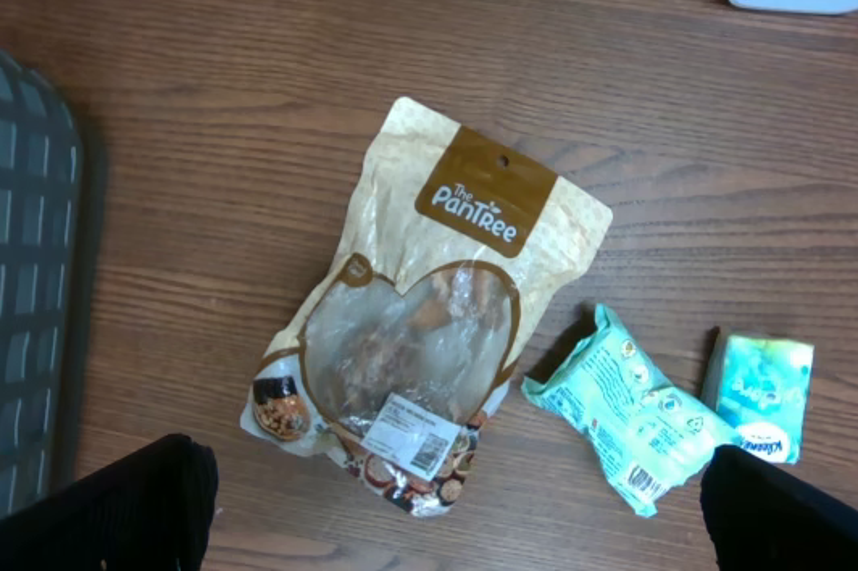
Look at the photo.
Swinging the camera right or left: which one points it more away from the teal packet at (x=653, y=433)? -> Left
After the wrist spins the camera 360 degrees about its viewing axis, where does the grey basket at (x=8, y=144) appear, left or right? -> Left
